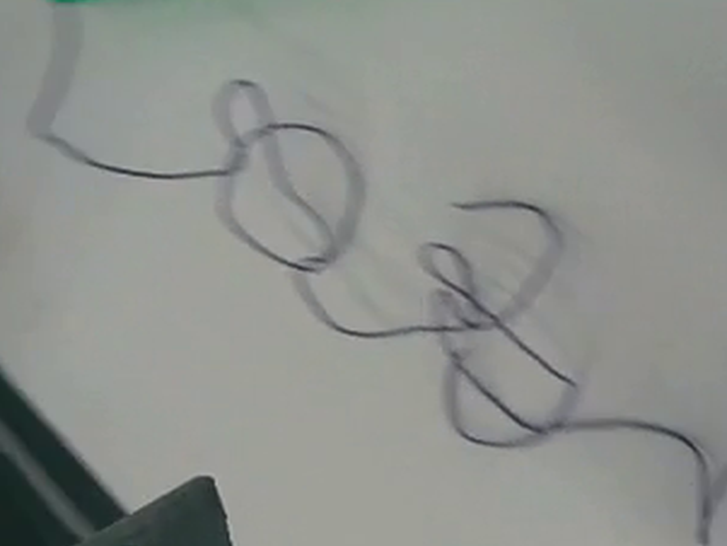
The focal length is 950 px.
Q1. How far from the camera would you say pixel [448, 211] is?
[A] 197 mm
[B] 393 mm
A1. [B] 393 mm

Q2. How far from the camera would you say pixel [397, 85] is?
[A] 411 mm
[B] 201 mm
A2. [A] 411 mm

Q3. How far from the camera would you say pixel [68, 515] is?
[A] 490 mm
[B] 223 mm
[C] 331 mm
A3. [A] 490 mm

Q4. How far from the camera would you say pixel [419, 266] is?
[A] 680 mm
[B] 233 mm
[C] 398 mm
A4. [C] 398 mm

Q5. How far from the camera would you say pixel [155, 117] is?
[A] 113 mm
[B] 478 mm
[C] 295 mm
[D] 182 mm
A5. [B] 478 mm

